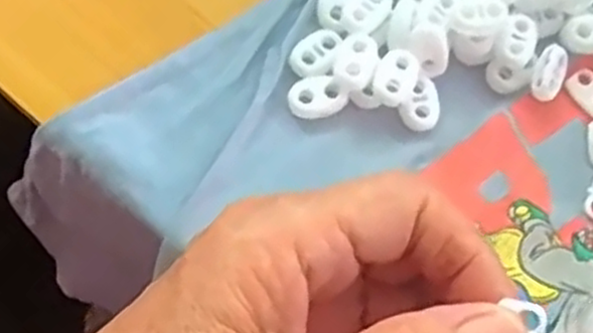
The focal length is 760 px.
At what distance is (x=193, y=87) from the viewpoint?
0.28 m

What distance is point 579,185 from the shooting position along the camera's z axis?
0.29 m

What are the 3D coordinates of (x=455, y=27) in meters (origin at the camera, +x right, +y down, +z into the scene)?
(0.060, -0.052, 0.285)

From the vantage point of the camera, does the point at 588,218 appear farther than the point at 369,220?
Yes

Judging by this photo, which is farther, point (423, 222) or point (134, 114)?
point (134, 114)

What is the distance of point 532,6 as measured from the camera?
11.68 inches

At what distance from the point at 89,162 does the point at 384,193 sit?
12.6 cm

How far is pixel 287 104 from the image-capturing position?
0.923 feet

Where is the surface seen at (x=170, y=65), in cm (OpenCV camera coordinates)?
(-4.7, -3.8, 28.4)

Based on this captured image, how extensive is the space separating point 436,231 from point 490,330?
1.04 inches

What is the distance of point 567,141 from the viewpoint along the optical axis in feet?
0.96

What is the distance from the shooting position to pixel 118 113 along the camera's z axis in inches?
10.79

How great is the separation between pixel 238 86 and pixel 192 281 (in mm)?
122

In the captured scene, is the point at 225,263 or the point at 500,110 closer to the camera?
the point at 225,263

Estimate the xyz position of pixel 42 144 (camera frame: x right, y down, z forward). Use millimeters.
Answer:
(-92, -8, 274)

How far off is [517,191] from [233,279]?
149mm

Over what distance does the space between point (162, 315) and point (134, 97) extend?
0.407 ft

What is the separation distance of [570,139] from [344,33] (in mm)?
95

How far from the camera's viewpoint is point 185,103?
11.01 inches

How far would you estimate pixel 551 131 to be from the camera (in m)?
0.29

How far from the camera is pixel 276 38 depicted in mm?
289
